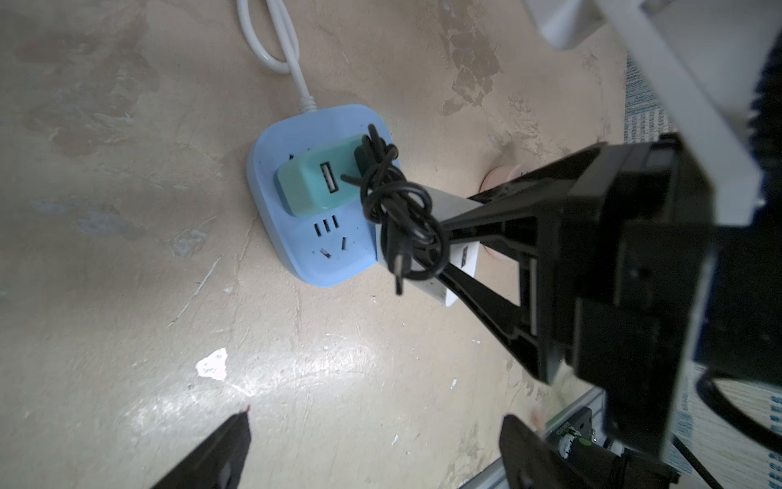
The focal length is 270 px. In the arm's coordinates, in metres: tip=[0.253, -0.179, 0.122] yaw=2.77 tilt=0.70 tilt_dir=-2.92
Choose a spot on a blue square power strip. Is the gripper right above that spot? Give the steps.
Blue square power strip: pixel (324, 245)
Spot straight below the gripper: (286, 304)
Error right in the picture ≈ 0.017 m
Error up in the picture ≈ 0.038 m
Picture right, in the arm's axes = (cos(yaw), sin(yaw)) = (cos(2.77), sin(2.77)) = (-0.932, 0.363)
Picture up, in the arm's axes = (-sin(yaw), cos(yaw)) = (-0.363, -0.932)
Move = error right × picture right + error up × picture up = 0.017 × (-0.932, 0.363) + 0.038 × (-0.363, -0.932) = (-0.030, -0.029) m
Goal = tip + move = (0.253, -0.179) + (-0.030, -0.029) = (0.223, -0.208) m
Length of the move = √((-0.030)² + (-0.029)²) = 0.042 m
Lined up (within 0.02 m)? 0.042 ≥ 0.02, so no
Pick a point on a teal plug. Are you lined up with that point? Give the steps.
Teal plug: pixel (313, 187)
Spot straight below the gripper: (286, 304)
Error right in the picture ≈ 0.001 m
Error up in the picture ≈ 0.069 m
Picture right, in the arm's axes = (cos(yaw), sin(yaw)) = (cos(2.77), sin(2.77)) = (-0.932, 0.363)
Picture up, in the arm's axes = (-sin(yaw), cos(yaw)) = (-0.363, -0.932)
Move = error right × picture right + error up × picture up = 0.001 × (-0.932, 0.363) + 0.069 × (-0.363, -0.932) = (-0.026, -0.064) m
Goal = tip + move = (0.253, -0.179) + (-0.026, -0.064) = (0.227, -0.243) m
Length of the move = √((-0.026)² + (-0.064)²) = 0.069 m
Lined up (within 0.02 m)? 0.069 ≥ 0.02, so no
